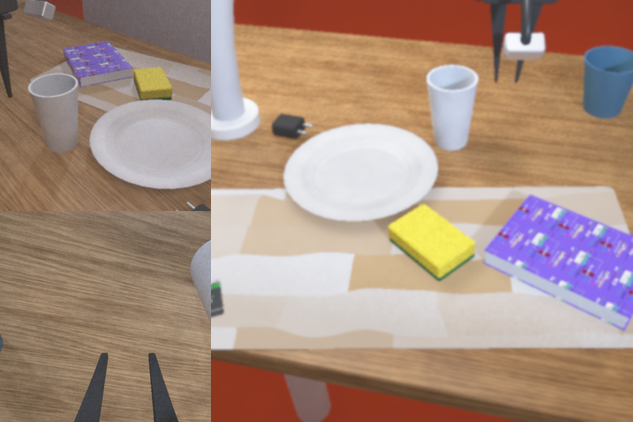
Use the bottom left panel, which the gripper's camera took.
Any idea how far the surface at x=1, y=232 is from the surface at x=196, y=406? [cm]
roughly 31.2 cm
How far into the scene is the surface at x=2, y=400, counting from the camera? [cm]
roughly 29.9 cm
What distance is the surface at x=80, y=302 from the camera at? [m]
roughly 0.201 m
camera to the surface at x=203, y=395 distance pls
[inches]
roughly 10.4 in
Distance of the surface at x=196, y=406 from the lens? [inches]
roughly 10.9 in
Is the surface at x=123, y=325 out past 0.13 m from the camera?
yes
